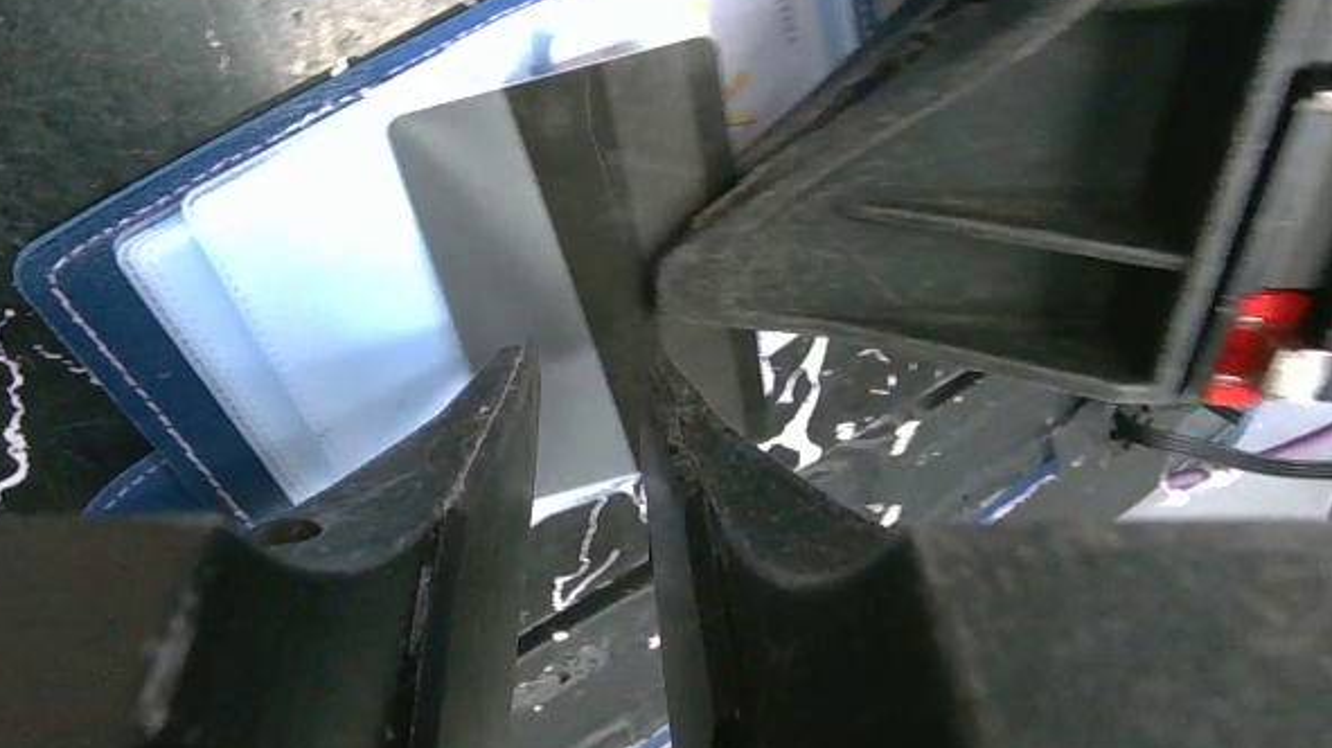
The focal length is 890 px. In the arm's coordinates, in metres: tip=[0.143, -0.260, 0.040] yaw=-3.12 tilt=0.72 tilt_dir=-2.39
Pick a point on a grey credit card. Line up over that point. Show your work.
Grey credit card: pixel (546, 188)
Going straight down, the gripper lands at: (535, 331)
Gap right in the image ≈ 0.002 m
Gap up in the image ≈ 0.028 m
Image right, in the arm's axes = (cos(yaw), sin(yaw)) = (cos(-3.12), sin(-3.12)) = (-1.000, -0.022)
Image up, in the arm's axes = (-sin(yaw), cos(yaw)) = (0.022, -1.000)
Move = gap right * image right + gap up * image up = 0.002 * (-1.000, -0.022) + 0.028 * (0.022, -1.000) = (-0.001, -0.028) m
Target = tip + move = (0.143, -0.260) + (-0.001, -0.028) = (0.142, -0.288) m
Length of the move = sqrt((-0.001)^2 + (-0.028)^2) = 0.028 m
Lined up before moving (within 0.02 m)? 0.028 >= 0.02, so no
